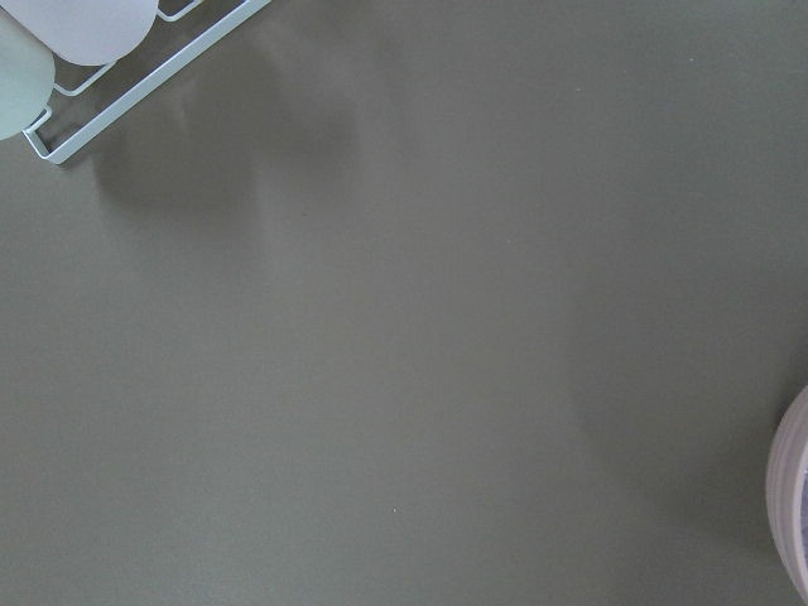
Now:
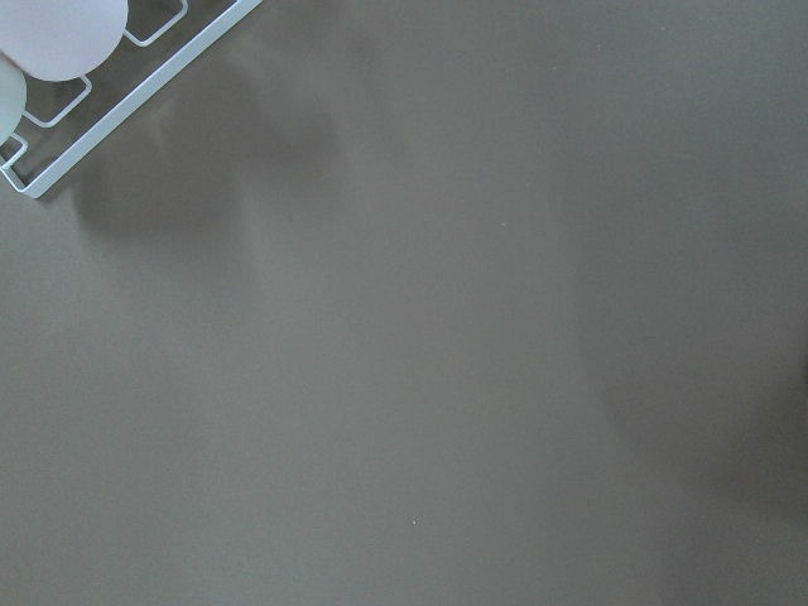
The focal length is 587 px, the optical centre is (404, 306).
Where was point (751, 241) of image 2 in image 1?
[745, 284]
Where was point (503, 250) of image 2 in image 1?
[505, 266]
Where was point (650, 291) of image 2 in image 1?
[641, 321]
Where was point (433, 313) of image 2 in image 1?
[431, 320]
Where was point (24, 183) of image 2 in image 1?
[47, 149]
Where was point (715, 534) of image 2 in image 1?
[668, 553]
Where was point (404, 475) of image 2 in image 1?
[389, 467]
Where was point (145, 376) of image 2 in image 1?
[154, 349]
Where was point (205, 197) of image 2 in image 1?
[222, 181]
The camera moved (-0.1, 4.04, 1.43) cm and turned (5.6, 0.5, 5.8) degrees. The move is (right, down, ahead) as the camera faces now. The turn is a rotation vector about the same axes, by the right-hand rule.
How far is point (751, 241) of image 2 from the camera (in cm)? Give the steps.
Match in image 1: (745, 284)
Lens distortion: small
Without the rotation = (745, 284) rotated by (-5.6, -0.5, -5.8) degrees = (737, 307)
Parallax in y = 307 - 241 = 66 px
Pixels from centre = 307 - 306 = 1 px
Depth = (focal length × move down - pixels from centre × move ahead) / parallax = (587 × 4.04 - 1 × 1.43) / 66 = (2371.48 - 1.43) / 66 = 2370.05 / 66 = 35.9 cm
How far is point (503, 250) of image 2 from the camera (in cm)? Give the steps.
Match in image 1: (505, 266)
Lens distortion: small
Without the rotation = (505, 266) rotated by (-5.6, -0.5, -5.8) degrees = (498, 314)
Parallax in y = 314 - 250 = 64 px
Pixels from centre = 314 - 306 = 8 px
Depth = (focal length × move down - pixels from centre × move ahead) / parallax = (587 × 4.04 - 8 × 1.43) / 64 = (2371.48 - 11.44) / 64 = 2360.04 / 64 = 36.9 cm
